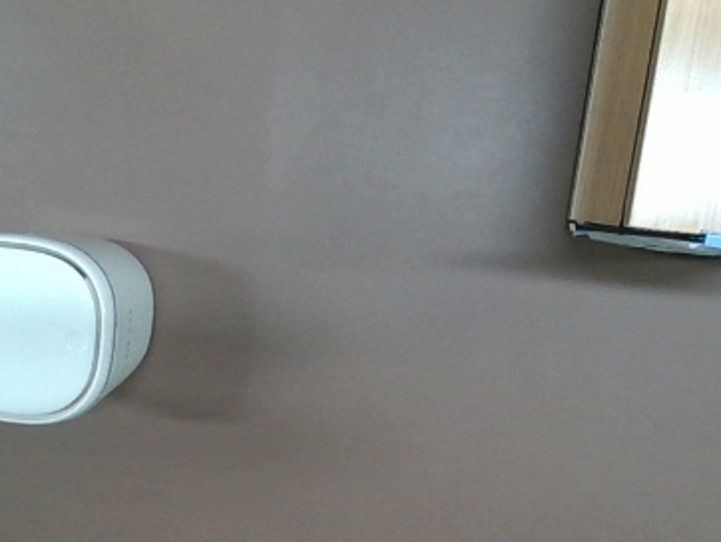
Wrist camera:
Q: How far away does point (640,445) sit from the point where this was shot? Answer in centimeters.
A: 65.0
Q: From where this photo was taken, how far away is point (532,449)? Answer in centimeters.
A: 65.3
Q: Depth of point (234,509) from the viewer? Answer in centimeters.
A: 66.4
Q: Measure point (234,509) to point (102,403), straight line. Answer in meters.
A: 0.147
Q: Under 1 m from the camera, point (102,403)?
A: Yes
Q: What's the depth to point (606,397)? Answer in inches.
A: 25.5
